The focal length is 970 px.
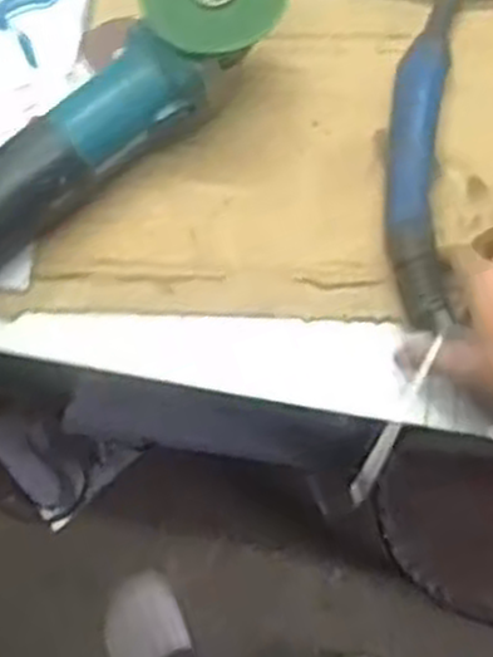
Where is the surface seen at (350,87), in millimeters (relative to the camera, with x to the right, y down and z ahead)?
(77, -178, 705)

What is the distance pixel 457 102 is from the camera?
2.268ft

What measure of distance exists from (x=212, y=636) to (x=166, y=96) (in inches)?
37.99

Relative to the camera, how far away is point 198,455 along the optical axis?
4.611 feet

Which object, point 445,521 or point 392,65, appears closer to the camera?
point 392,65

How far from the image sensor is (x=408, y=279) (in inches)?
25.59

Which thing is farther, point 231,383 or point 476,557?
point 476,557

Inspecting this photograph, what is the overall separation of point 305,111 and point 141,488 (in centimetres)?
83.7

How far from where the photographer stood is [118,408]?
141.2 centimetres

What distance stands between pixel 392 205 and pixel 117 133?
193 millimetres

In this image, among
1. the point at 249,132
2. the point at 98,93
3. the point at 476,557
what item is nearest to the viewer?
the point at 98,93

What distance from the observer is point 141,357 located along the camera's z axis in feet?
2.221

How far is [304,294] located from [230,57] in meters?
0.171

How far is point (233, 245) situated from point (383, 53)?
0.187 metres

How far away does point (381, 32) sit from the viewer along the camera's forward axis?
2.365 feet

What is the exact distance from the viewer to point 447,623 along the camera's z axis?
137.1 centimetres

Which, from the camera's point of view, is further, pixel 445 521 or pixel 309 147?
pixel 445 521

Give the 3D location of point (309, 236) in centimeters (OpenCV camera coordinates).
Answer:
(4.4, -6.4, 67.6)

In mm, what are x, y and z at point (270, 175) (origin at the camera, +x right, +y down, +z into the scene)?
(17, -110, 692)

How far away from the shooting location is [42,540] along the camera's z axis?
1441 millimetres

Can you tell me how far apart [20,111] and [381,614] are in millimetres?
937

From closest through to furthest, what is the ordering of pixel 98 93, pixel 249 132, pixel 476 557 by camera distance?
1. pixel 98 93
2. pixel 249 132
3. pixel 476 557

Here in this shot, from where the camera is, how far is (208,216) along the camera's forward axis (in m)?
0.689
